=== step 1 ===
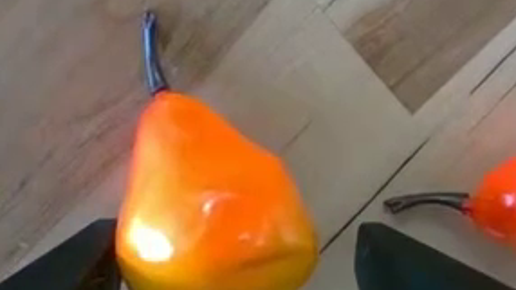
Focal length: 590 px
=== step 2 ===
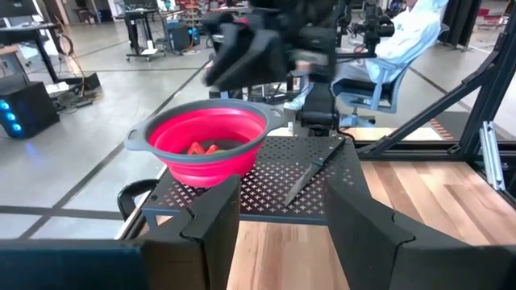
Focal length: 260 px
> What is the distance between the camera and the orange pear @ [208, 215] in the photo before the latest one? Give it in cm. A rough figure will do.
Roughly 8 cm.
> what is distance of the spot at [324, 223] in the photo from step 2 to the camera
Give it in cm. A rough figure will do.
Approximately 33 cm.
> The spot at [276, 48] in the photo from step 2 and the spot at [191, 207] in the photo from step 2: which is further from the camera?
It's the spot at [276, 48] in the photo from step 2.
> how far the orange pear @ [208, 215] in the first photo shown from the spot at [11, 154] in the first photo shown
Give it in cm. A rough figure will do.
I get 4 cm.
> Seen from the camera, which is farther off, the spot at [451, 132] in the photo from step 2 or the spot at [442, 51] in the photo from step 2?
the spot at [442, 51] in the photo from step 2
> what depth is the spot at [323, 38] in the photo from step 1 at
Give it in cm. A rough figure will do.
About 11 cm from the camera.
